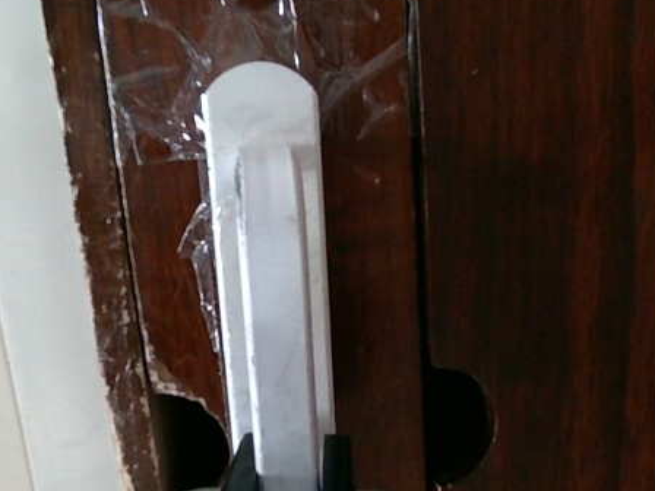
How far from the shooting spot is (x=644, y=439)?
0.604ft

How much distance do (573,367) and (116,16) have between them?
0.17 meters

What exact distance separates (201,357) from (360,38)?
9.8 cm

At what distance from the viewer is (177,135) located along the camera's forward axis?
0.15 metres

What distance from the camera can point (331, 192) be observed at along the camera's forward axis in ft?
0.52

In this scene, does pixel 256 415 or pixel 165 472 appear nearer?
pixel 256 415

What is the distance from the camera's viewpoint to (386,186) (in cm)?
16.0

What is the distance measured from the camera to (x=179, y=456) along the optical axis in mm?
173

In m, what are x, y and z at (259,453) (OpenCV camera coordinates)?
(-0.016, 0.048, 0.129)

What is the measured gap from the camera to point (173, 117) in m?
0.15

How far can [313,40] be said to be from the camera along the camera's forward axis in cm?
15.0

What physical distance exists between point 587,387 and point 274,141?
0.410 ft

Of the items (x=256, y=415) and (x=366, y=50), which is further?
(x=366, y=50)

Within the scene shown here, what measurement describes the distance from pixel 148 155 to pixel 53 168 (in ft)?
0.10

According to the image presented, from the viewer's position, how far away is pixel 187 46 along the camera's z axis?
14.5cm

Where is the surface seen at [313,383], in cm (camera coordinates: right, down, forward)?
(-0.3, 3.2, 13.1)

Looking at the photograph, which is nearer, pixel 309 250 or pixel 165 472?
pixel 309 250
